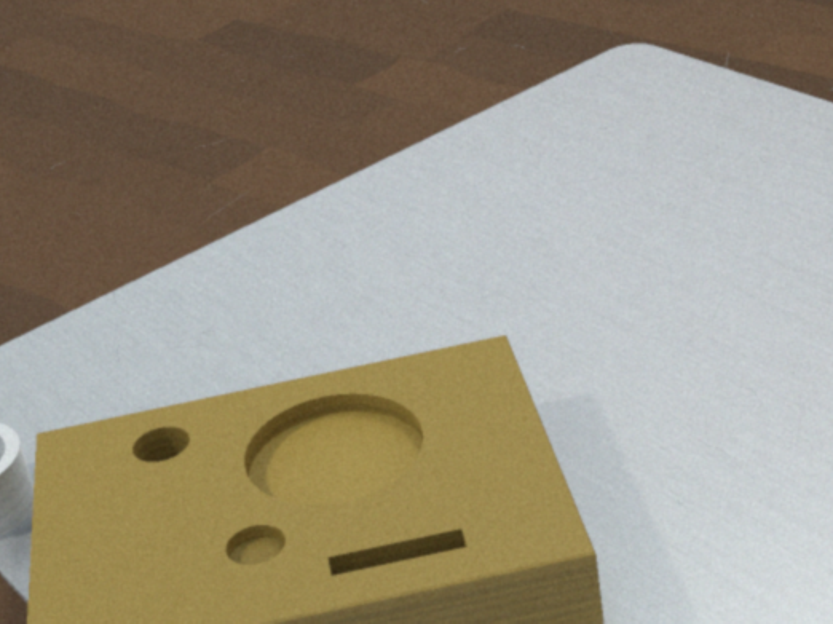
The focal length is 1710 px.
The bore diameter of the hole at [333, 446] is 43mm.
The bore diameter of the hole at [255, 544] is 13mm.
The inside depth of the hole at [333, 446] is 6mm.
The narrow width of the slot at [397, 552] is 6mm.
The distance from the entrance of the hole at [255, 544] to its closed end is 4mm.
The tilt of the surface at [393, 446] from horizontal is 0 deg.
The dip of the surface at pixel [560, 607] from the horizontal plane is 90 deg.
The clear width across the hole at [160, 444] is 14mm.
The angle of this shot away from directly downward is 58 deg.
